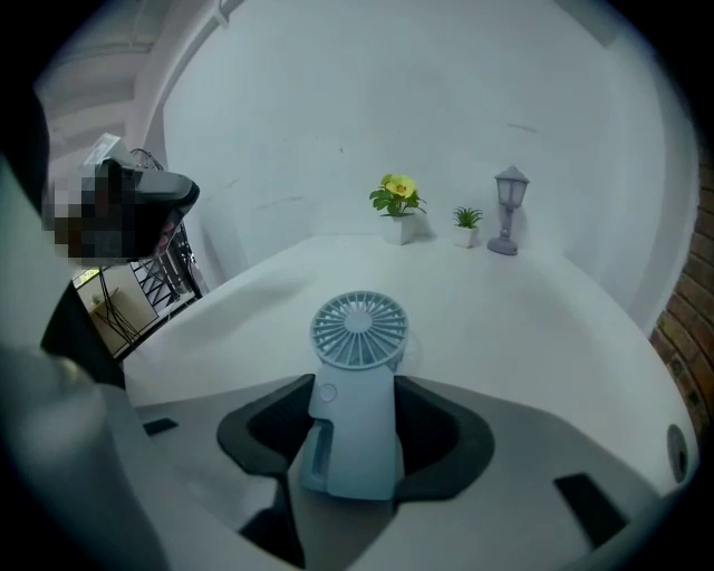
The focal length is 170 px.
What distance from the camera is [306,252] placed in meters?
0.42

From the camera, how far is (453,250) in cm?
33.6

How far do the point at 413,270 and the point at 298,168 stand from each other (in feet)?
1.64

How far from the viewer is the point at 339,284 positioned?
0.26 m

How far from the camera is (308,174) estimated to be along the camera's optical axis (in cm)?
46.9

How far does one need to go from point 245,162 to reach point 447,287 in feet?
2.70

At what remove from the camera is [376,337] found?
0.342 feet

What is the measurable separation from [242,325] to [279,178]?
22.01 inches

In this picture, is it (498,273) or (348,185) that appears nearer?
(498,273)

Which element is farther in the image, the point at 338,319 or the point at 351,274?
the point at 351,274

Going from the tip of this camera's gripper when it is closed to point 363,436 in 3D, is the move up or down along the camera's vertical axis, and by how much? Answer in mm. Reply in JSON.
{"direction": "down", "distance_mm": 22}

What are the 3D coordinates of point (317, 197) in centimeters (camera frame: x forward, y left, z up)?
(50.2, 12.8, 29.3)

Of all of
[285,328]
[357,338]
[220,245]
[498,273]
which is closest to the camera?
[357,338]

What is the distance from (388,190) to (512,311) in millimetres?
299

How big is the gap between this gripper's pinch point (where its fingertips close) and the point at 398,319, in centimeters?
4.7

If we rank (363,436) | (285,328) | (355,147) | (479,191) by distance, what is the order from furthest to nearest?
(355,147)
(479,191)
(285,328)
(363,436)

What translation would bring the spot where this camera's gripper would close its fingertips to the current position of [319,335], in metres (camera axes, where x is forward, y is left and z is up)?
(0.000, 0.017, 0.022)

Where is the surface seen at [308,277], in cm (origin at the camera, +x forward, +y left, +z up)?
(29.3, 8.6, 1.9)

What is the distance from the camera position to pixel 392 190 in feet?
1.01

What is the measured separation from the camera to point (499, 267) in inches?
10.16

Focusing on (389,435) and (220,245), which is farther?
(220,245)

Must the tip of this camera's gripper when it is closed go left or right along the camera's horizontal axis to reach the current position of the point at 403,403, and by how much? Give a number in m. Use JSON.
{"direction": "right", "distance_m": 0.032}

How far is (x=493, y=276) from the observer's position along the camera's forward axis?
23.3cm

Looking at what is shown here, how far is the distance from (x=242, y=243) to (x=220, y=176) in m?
0.36

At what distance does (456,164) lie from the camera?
0.32 m

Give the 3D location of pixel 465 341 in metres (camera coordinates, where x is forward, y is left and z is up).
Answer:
(0.139, -0.103, -0.051)

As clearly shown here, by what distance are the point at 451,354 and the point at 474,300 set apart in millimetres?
99
